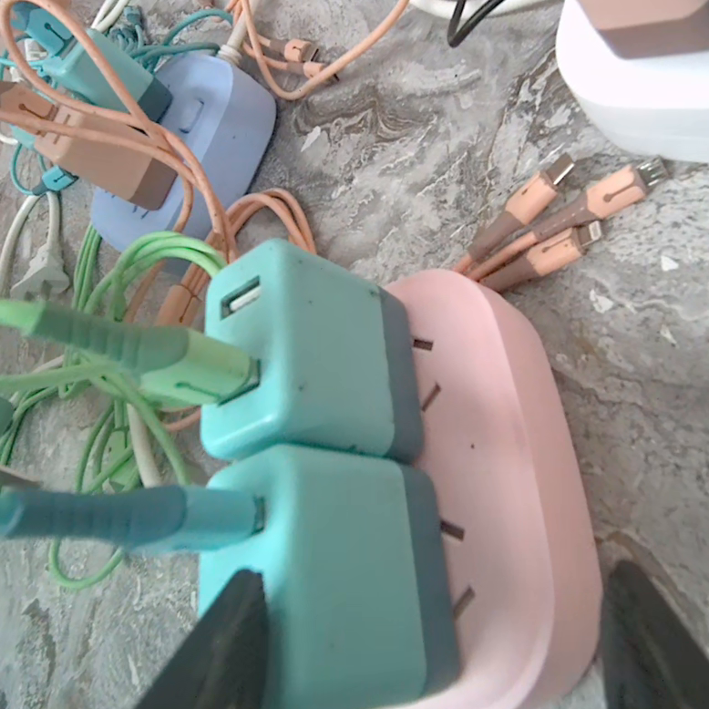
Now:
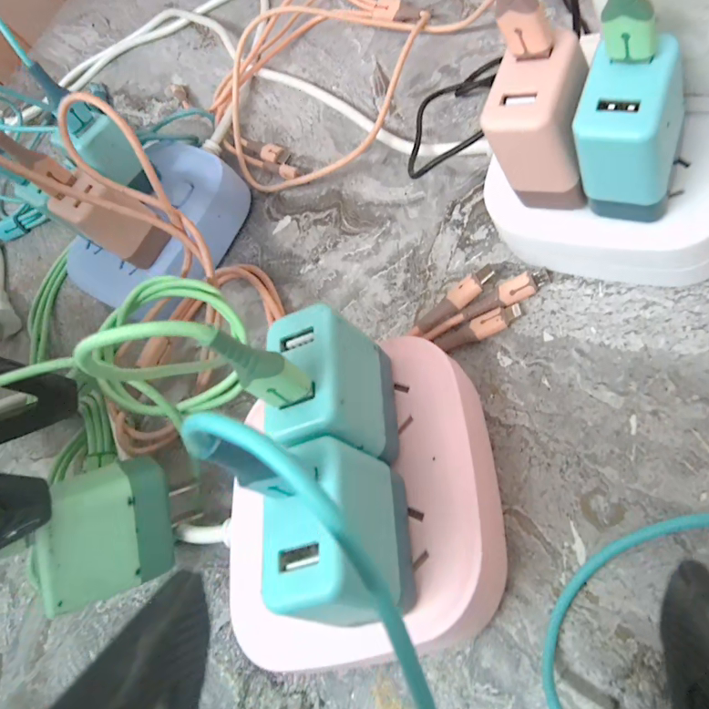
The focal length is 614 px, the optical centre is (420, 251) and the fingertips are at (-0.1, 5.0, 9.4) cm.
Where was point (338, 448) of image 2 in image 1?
[298, 461]
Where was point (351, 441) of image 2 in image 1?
[326, 442]
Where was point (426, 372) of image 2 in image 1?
[457, 319]
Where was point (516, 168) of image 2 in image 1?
out of view
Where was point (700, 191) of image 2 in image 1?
out of view
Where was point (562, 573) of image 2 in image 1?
[708, 646]
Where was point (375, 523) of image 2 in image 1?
[370, 564]
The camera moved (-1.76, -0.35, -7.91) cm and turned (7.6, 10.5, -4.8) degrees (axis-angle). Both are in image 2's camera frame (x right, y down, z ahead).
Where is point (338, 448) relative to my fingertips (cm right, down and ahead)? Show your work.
In image 1: (298, 461)
Lens distortion: small
Corrected for the turn = (298, 461) rotated by (-7.6, -10.5, 4.8) degrees = (141, 556)
Disparity in x = 141 − 338 = -197 px
Pixels from centre = 141 − 420 = -279 px
Depth = (focal length × move right − pixels from centre × move ahead) / disparity = (614 × (-1.76) − (-279) × (-7.91)) / (-197) = (-1080.64 − 2206.89) / (-197) = -3287.53 / (-197) = 16.7 cm
Right of the camera ≈ -2.2 cm
Down from the camera ≈ 5.0 cm
From the fingertips = (right, down, depth) − fingertips = (-2.2, 5.0, 16.7) − (-0.1, 5.0, 9.4) = (-2.1, 0.0, 7.3) cm
Is that point where the fingertips would close? no
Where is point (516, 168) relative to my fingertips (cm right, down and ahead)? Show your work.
In image 1: out of view, so can't triangulate
Depth ≈ 21.2 cm
Right of the camera ≈ 3.3 cm
Down from the camera ≈ -2.7 cm
From the fingertips = (right, down, depth) − fingertips = (3.3, -2.7, 21.2) − (-0.1, 5.0, 9.4) = (3.4, -7.7, 11.8) cm
Is that point where the fingertips would close? no
